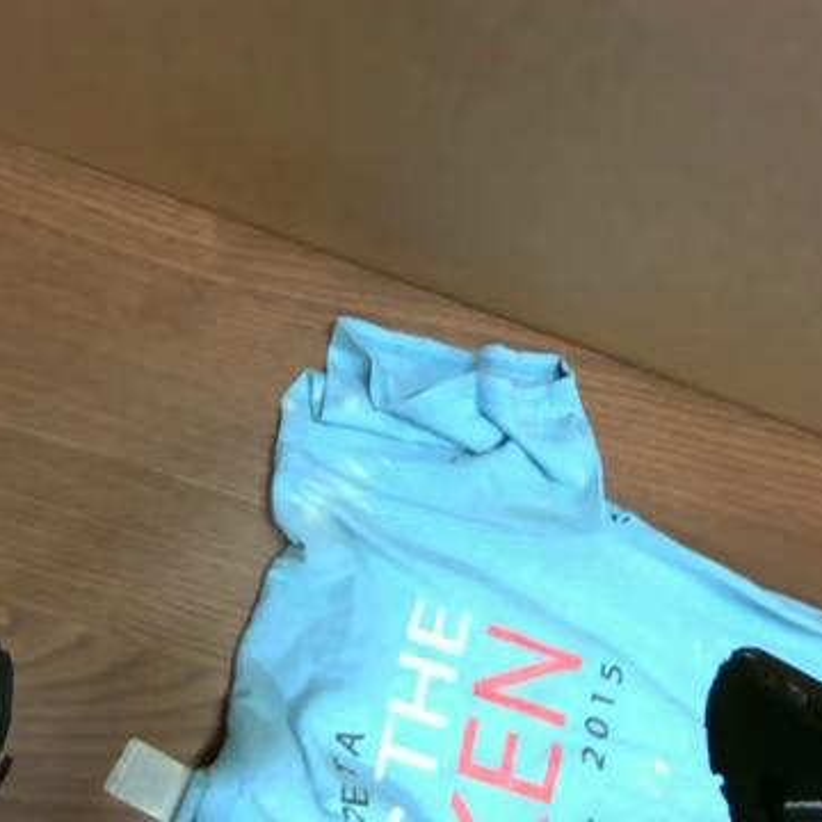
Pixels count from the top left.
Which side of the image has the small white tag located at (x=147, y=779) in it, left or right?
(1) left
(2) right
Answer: (1) left
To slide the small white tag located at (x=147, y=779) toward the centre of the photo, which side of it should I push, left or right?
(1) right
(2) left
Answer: (2) left
